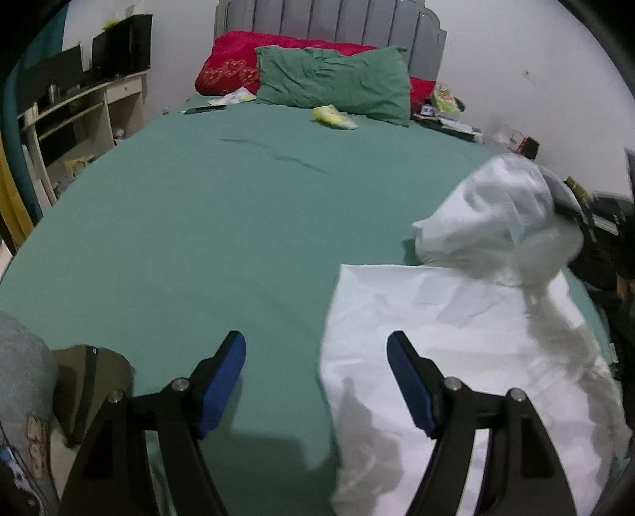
Comparing how far point (503, 337) and point (367, 74) are from the camera, the farther is point (367, 74).
Comparing how far point (259, 259) and point (351, 226) are from the camera, the farther is point (351, 226).
Comparing how far point (126, 282) and point (406, 417) are from the camera, the farther is point (126, 282).
The range from the camera to point (301, 264) is 26 cm.
Straight-line distance, point (259, 259) to point (367, 74): 93 cm.
